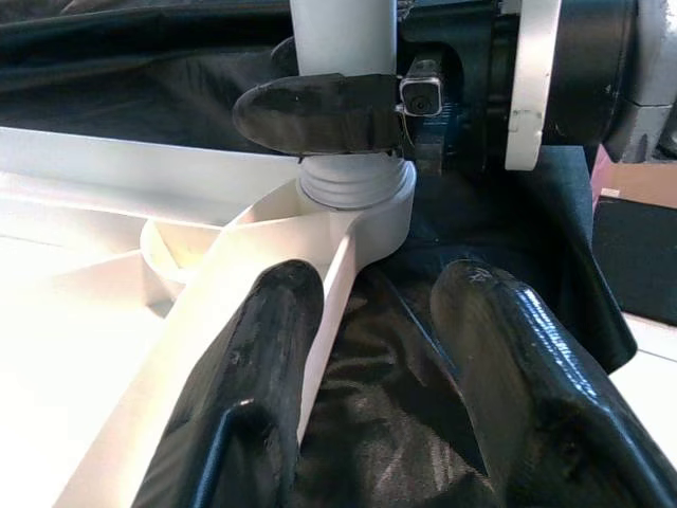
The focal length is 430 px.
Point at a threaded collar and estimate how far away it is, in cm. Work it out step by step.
Pixel: (354, 189)
Endpoints: (300, 184), (404, 179)
Apparent size = √((404 − 300)² + (184 − 179)²) = 104 px
Physical size ≈ 4.7 cm
Distance from the camera = focal length × physical size / apparent size = 430 × 4.7 / 104 = 19.4 cm
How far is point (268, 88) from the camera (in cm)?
14.2
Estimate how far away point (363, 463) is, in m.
0.14
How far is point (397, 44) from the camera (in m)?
0.14
